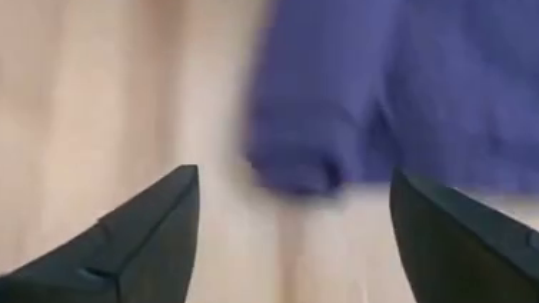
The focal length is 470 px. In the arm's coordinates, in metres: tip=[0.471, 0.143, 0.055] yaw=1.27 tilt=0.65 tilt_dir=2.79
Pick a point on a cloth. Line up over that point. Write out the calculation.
Cloth: pixel (433, 75)
Where the gripper would land: (276, 202)
Offset right in the picture ~ 0.061 m
Offset up in the picture ~ 0.048 m
Picture right, in the arm's axes = (cos(yaw), sin(yaw)) = (cos(1.27), sin(1.27)) = (0.296, 0.955)
Picture up, in the arm's axes = (-sin(yaw), cos(yaw)) = (-0.955, 0.296)
Move = offset right * picture right + offset up * picture up = 0.061 * (0.296, 0.955) + 0.048 * (-0.955, 0.296) = (-0.028, 0.072) m
Target = tip + move = (0.471, 0.143) + (-0.028, 0.072) = (0.443, 0.215) m
Length of the move = sqrt((-0.028)**2 + 0.072**2) = 0.077 m
Lined up before moving (within 0.02 m)? 0.077 >= 0.02, so no
